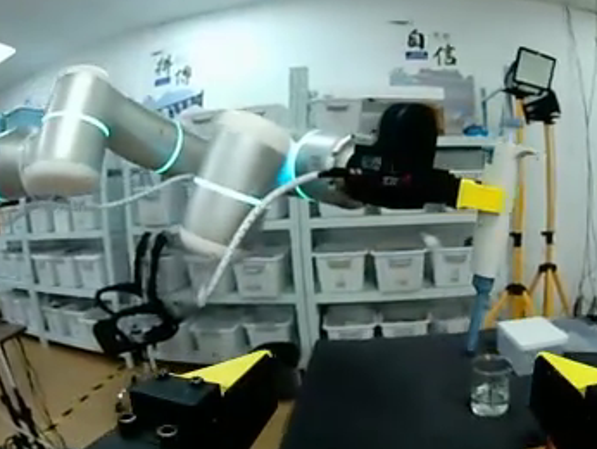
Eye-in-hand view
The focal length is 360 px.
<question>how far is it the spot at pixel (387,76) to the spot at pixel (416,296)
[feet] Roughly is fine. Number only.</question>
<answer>5</answer>
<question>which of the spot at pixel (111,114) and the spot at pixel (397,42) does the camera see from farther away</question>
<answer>spot at pixel (397,42)</answer>
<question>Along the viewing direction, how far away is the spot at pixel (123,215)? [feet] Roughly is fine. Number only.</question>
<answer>8</answer>
